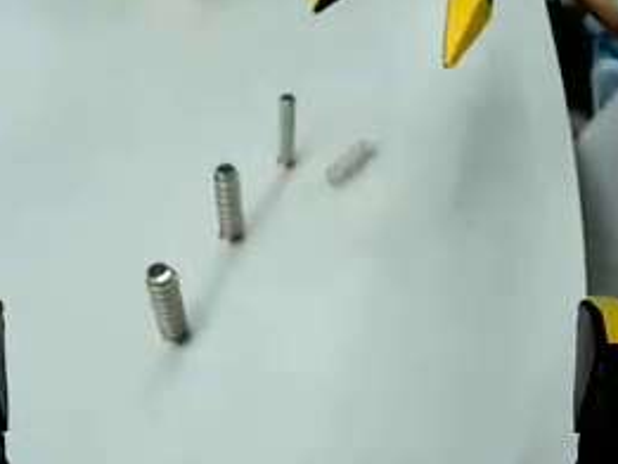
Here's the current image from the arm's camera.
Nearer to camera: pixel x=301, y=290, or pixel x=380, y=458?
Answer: Pixel x=380, y=458.
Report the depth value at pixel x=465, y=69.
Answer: 495 mm.
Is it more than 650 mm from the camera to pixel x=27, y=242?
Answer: No.
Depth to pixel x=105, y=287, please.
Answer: 288 mm.
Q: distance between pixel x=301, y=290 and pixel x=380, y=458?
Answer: 112 mm.
